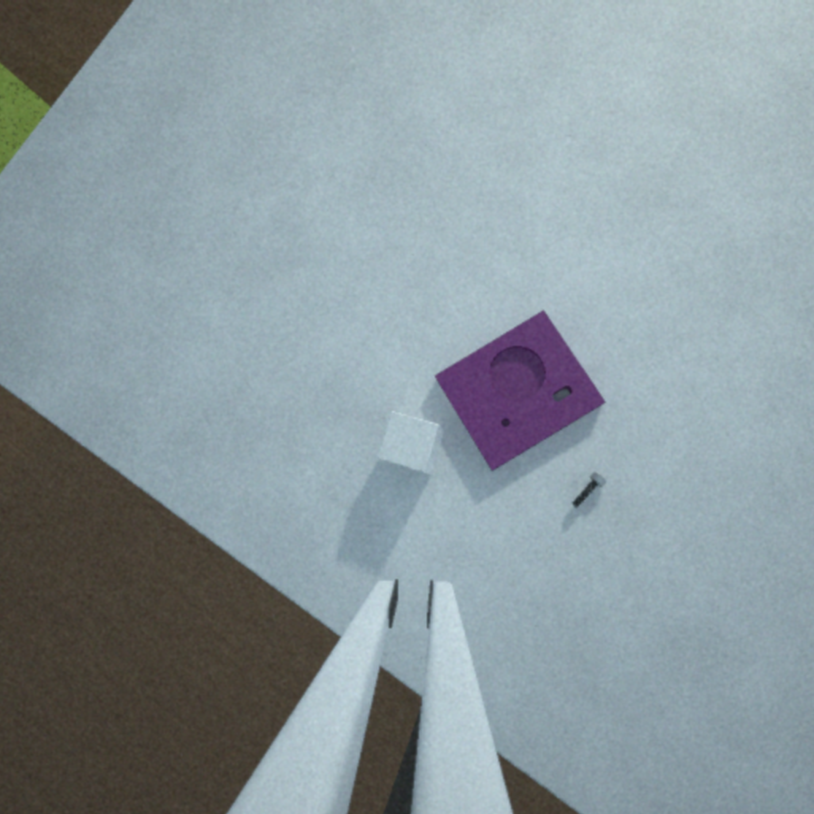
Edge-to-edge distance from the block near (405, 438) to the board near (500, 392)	1.5 cm
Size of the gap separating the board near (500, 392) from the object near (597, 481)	3.7 cm
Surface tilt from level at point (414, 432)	0 deg
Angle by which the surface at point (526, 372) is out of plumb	90 deg
